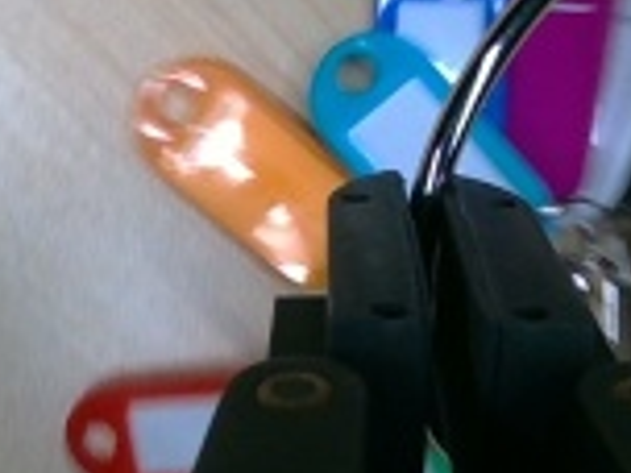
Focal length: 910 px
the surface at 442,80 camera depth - 143 millimetres
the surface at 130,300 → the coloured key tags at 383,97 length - 59 millimetres
